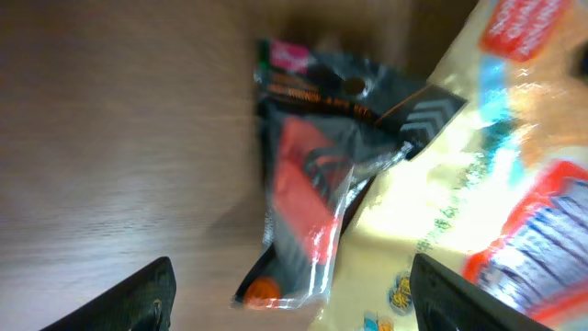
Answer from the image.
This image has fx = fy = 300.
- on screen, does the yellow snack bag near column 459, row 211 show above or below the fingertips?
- above
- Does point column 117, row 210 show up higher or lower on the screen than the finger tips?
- higher
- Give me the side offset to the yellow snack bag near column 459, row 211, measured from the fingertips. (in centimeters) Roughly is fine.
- 7 cm right
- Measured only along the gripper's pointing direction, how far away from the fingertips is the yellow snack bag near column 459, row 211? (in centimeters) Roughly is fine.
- 4 cm
